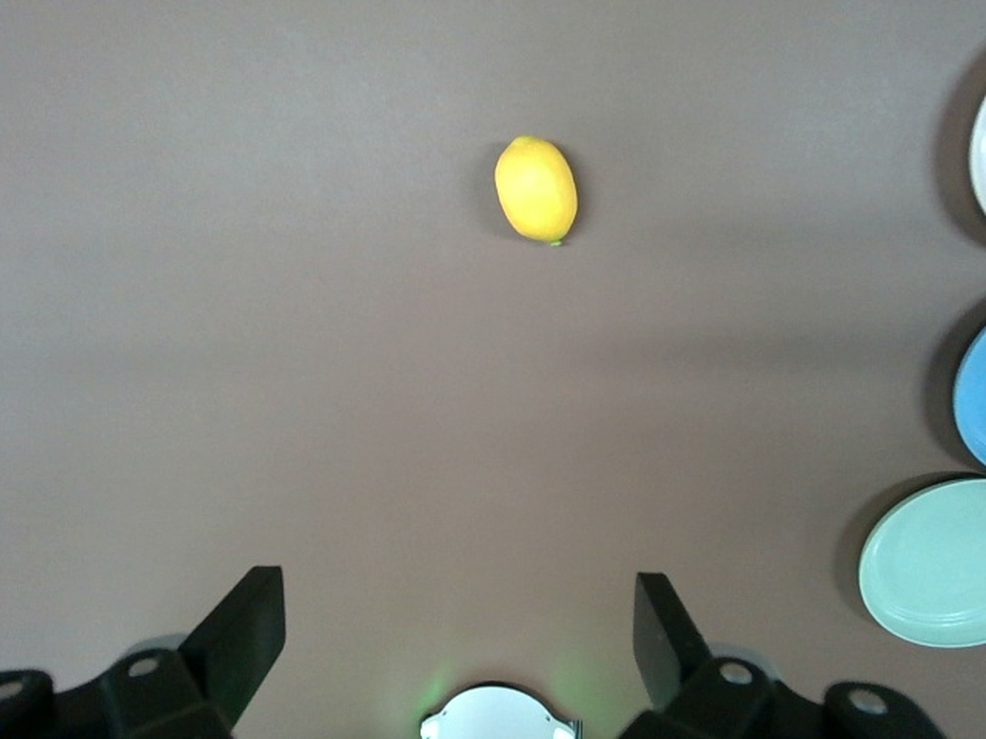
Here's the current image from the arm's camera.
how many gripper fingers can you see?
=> two
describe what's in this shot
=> A yellow lemon sits on a plain grey-brown surface, with white, blue and mint green round dishes partly in view on the right and black gripper parts at the bottom.
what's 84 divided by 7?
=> 12
Before I do anything, I need to know how wide the lemon at column 536, row 190 is. (Unit: cm)
=> 6
